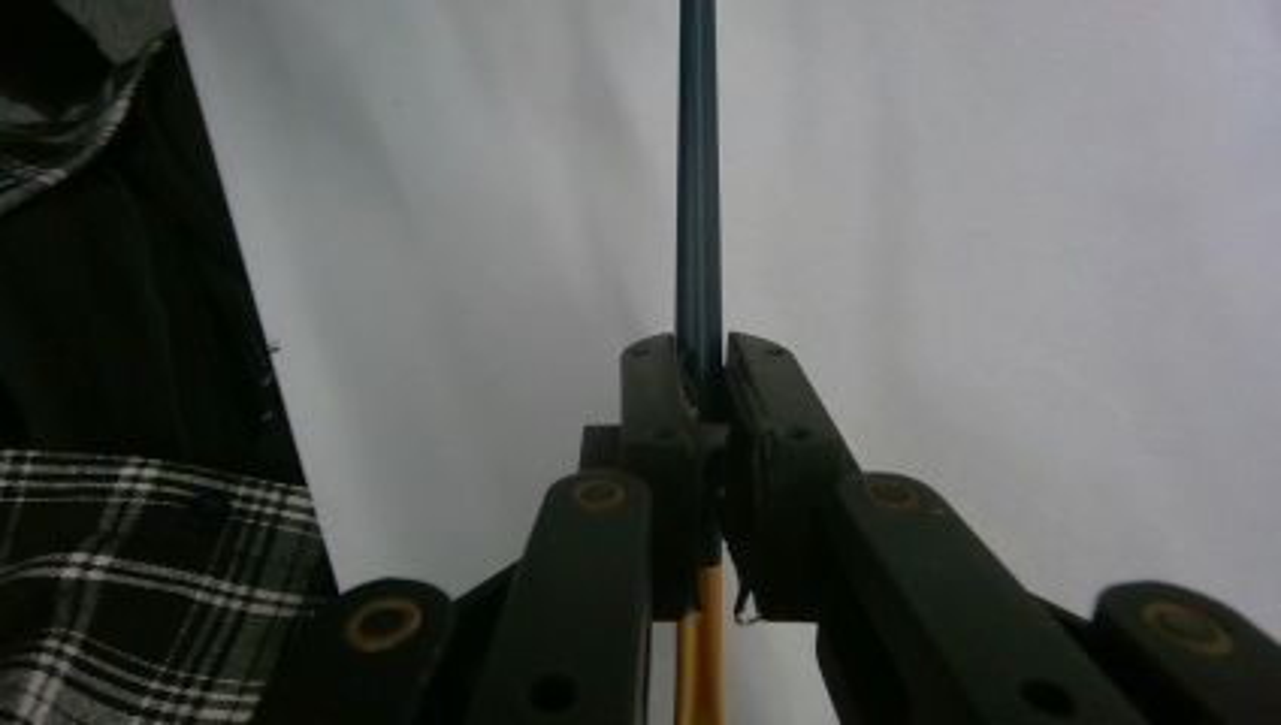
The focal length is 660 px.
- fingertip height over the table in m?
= 0.058
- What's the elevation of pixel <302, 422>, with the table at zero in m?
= 0.000
